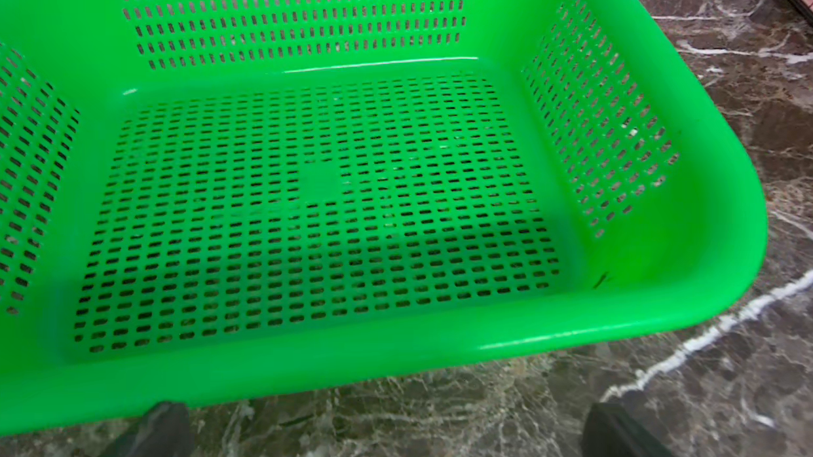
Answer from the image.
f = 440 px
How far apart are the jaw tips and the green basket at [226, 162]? 23.7 centimeters
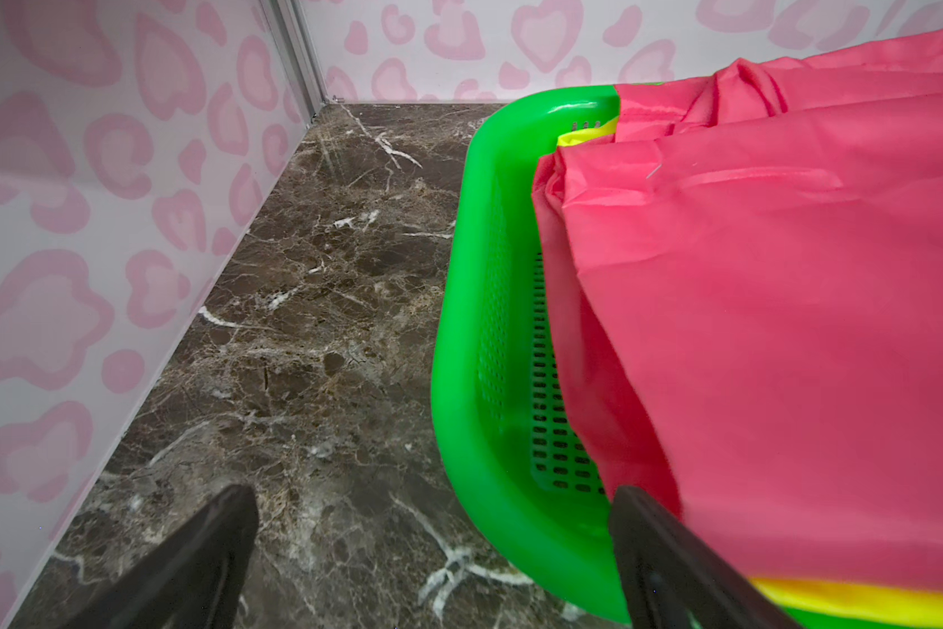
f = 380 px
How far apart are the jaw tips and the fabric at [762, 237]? 17.0 centimeters
